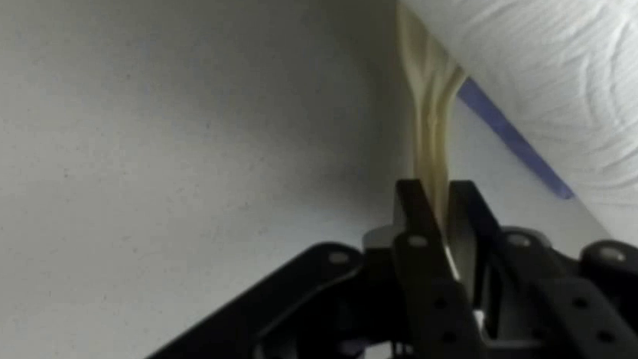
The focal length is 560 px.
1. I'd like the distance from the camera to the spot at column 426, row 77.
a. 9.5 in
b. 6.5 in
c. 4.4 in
b
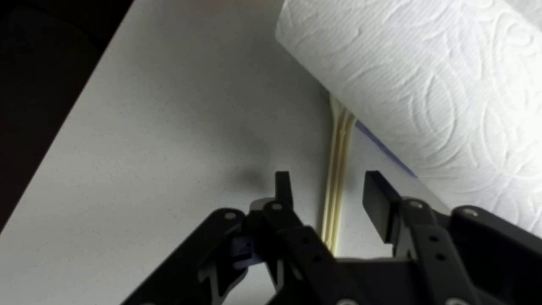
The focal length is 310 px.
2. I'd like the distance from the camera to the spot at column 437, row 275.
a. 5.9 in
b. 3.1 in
b
